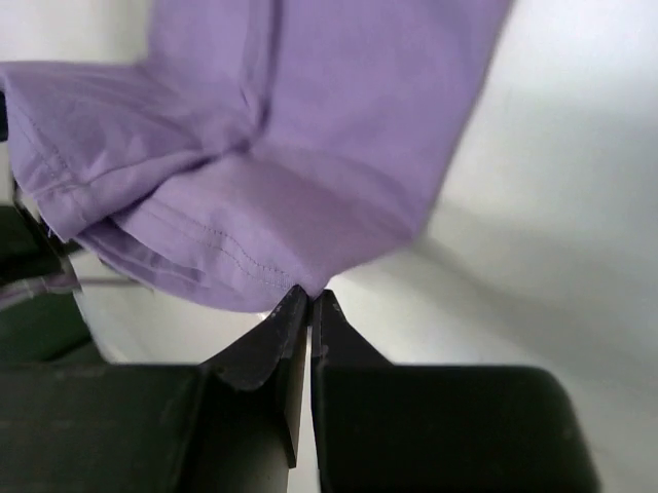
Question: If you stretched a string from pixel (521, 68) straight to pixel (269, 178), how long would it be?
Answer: 5 inches

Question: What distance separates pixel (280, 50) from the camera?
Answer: 8 inches

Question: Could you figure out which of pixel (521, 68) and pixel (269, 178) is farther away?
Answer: pixel (269, 178)

